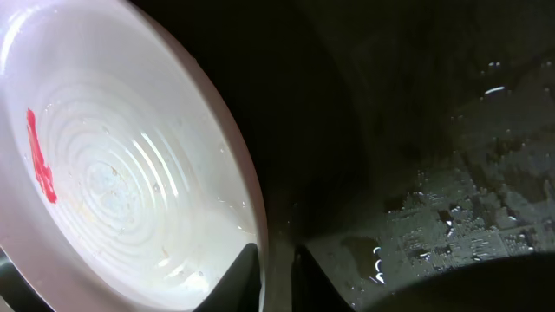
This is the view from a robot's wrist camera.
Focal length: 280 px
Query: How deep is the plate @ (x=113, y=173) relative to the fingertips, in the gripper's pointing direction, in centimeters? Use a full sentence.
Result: The approach depth from the fingertips to the plate @ (x=113, y=173) is about 4.4 centimeters.
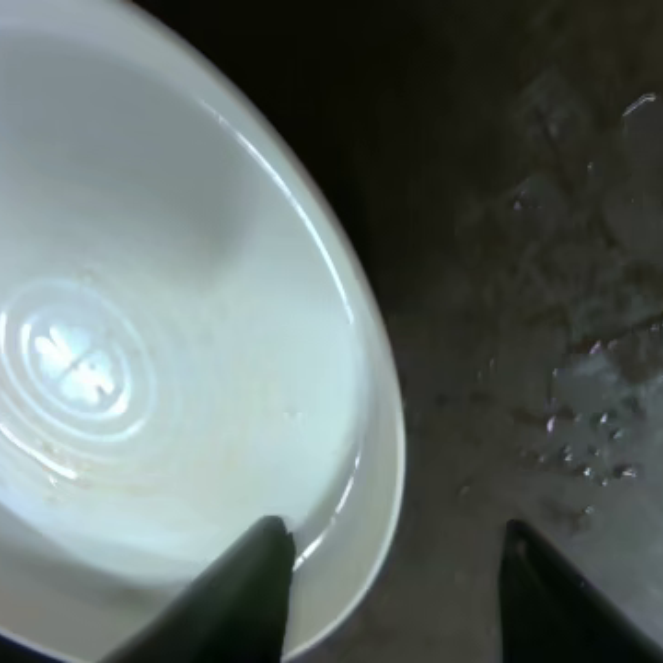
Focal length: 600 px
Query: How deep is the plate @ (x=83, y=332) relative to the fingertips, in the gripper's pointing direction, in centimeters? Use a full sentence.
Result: The approach depth from the fingertips to the plate @ (x=83, y=332) is about 6.7 centimeters.
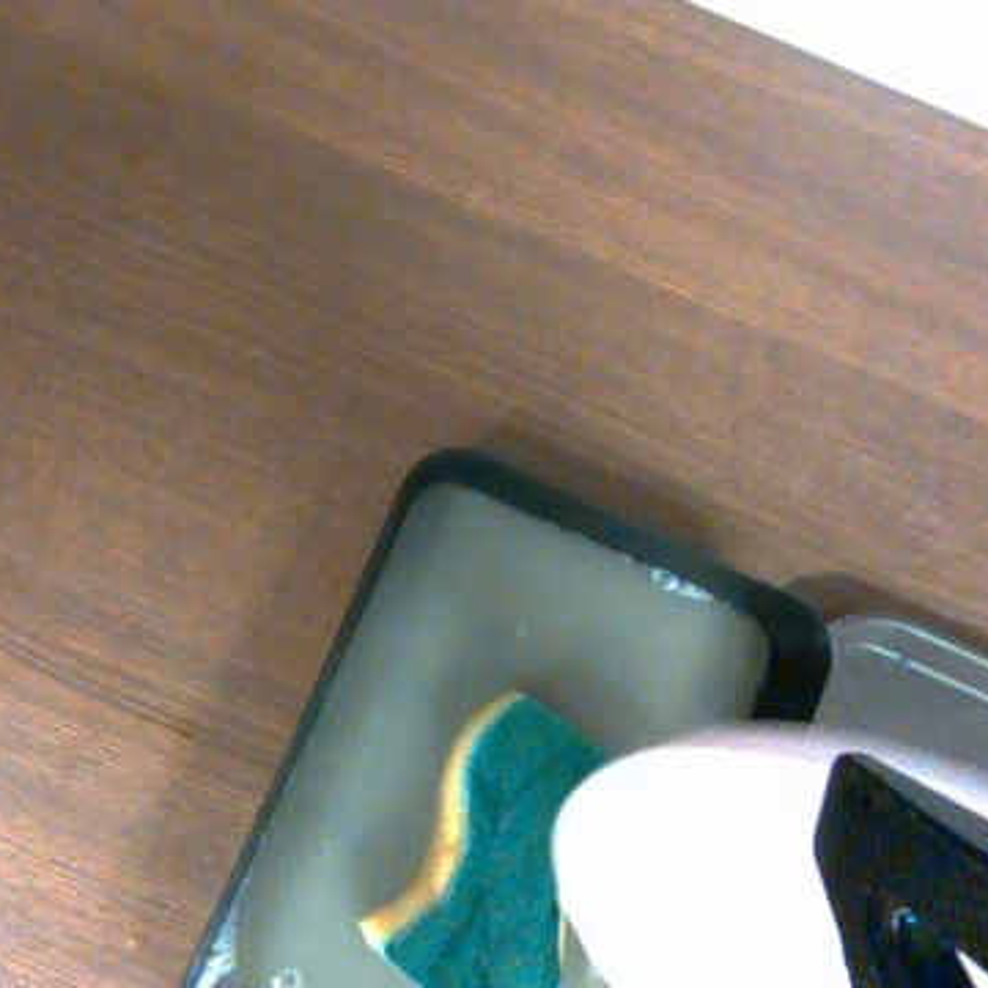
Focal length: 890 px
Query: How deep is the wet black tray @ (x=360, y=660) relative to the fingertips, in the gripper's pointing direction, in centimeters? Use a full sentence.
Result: The approach depth from the fingertips to the wet black tray @ (x=360, y=660) is about 23.8 centimeters.
